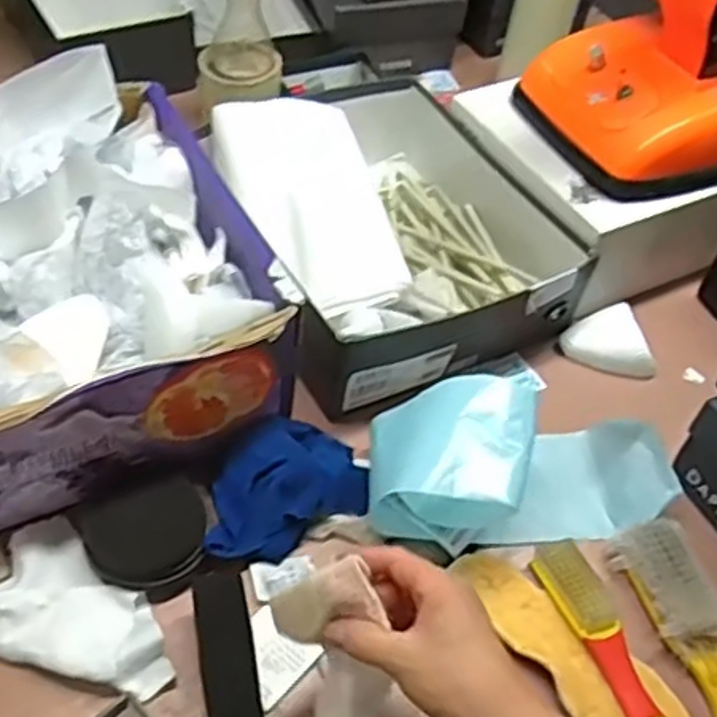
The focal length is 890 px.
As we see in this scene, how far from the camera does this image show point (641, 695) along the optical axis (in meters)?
0.604

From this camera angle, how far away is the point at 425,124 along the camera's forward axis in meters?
0.922

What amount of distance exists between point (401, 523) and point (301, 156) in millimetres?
356

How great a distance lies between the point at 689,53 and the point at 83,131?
0.504 m

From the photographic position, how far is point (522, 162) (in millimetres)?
827

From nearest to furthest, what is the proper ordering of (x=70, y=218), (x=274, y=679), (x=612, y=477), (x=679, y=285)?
(x=274, y=679), (x=70, y=218), (x=612, y=477), (x=679, y=285)

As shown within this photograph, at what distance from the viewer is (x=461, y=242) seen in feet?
2.875

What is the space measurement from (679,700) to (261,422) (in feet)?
1.172

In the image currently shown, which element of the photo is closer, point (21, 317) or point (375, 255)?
point (21, 317)

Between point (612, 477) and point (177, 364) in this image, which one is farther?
point (612, 477)

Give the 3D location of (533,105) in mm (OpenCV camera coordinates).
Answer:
(159, -230, 852)

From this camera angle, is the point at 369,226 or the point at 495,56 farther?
the point at 495,56

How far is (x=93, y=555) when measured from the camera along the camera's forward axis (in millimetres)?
617

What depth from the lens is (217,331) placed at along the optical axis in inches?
25.14

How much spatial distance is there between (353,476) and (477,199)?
34.2 cm

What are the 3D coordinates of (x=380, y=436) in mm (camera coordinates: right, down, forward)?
(17, 61, 680)

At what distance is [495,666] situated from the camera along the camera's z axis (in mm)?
454

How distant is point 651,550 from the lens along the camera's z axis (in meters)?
0.664

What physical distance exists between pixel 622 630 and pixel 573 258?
1.079 feet

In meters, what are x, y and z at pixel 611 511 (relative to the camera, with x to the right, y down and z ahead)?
(0.198, 0.121, 0.706)

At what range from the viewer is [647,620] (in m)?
0.650

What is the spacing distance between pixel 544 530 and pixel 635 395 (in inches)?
7.11

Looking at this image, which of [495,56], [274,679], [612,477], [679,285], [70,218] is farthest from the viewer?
[495,56]
